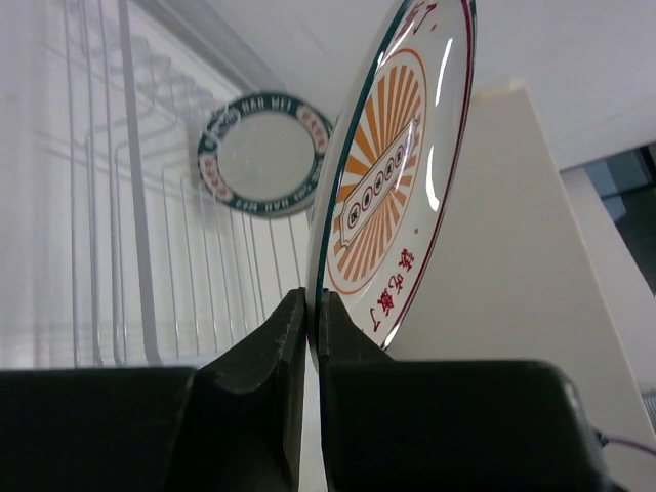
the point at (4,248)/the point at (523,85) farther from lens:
the point at (523,85)
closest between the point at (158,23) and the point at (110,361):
the point at (110,361)
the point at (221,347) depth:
491 millimeters
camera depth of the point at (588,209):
1786 millimeters
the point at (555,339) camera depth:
885 millimeters
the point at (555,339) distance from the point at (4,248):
967 millimeters
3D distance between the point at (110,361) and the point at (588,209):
1989 millimeters
